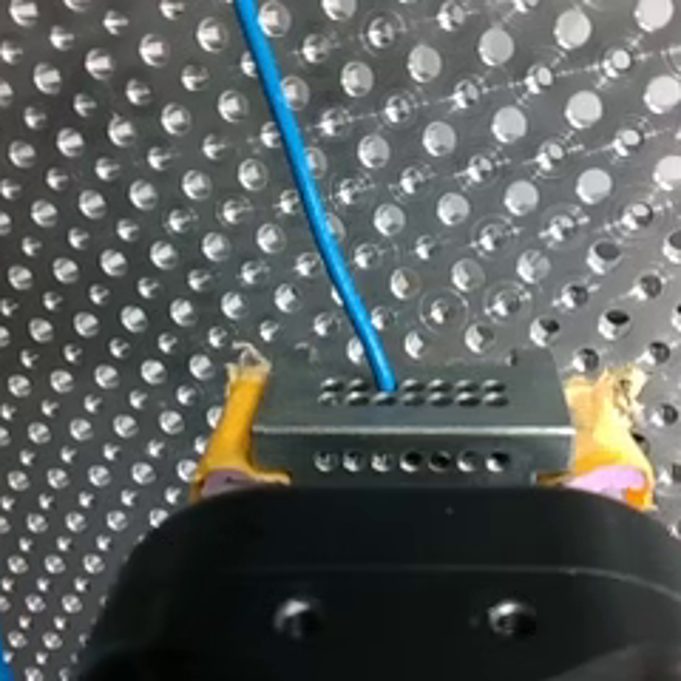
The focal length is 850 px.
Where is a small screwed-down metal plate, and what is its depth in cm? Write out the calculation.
Location: (472, 427)
Endpoints: (253, 429), (567, 415)
Apparent size = √((567 - 253)² + (429 - 415)²) = 314 px
True size ≈ 4.0 cm
Distance from the camera = focal length × true size / apparent size = 850 × 4.0 / 314 = 10.8 cm
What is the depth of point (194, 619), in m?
0.073
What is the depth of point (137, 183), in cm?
27.5
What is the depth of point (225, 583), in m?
0.077
